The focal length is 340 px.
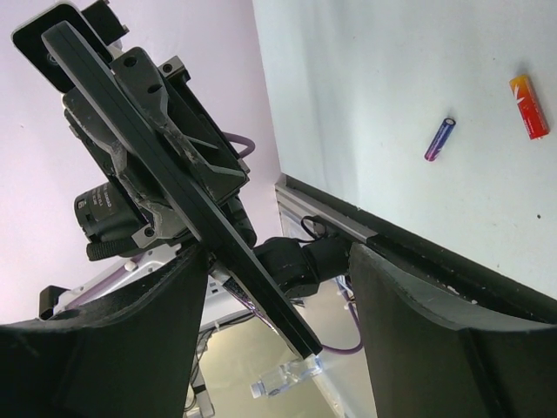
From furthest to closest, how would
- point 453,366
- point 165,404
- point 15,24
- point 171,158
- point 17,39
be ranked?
point 15,24, point 17,39, point 171,158, point 165,404, point 453,366

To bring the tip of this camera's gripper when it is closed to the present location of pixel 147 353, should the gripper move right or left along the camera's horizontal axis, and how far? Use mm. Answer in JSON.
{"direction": "left", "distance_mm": 32}

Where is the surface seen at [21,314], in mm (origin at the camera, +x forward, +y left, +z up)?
(691, 536, -213)

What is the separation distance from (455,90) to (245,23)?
0.526 metres

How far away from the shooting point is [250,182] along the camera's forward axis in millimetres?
773

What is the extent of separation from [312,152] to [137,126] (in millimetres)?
472

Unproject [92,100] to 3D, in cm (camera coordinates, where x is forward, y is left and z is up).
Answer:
(11.7, 6.6, 3.8)

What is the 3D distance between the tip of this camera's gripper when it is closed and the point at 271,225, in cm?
67.4

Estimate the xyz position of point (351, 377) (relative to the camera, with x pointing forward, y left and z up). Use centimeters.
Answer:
(69.7, -14.2, -34.3)

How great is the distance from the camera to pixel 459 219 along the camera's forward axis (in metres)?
0.316

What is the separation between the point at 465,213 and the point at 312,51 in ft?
1.020

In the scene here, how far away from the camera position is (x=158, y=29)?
62.7 centimetres

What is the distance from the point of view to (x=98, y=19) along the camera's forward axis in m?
0.213

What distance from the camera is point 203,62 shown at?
26.30 inches

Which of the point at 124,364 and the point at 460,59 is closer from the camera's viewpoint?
the point at 124,364

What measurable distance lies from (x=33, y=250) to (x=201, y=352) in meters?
0.433

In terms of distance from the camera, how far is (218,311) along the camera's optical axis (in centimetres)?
45.4

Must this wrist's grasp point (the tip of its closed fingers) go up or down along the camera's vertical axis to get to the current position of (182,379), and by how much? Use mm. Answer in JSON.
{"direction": "down", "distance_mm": 38}

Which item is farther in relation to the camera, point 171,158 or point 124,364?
point 171,158

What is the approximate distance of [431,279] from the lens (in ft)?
1.210

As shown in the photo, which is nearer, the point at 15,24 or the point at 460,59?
the point at 460,59

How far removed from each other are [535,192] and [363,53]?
0.229 m

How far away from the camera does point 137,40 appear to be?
0.619 m

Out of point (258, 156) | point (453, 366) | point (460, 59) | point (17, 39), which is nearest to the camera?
point (453, 366)

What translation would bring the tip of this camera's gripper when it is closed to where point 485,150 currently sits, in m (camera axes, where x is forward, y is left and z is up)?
(0.120, -0.163, 0.065)

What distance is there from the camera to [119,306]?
8.0 centimetres
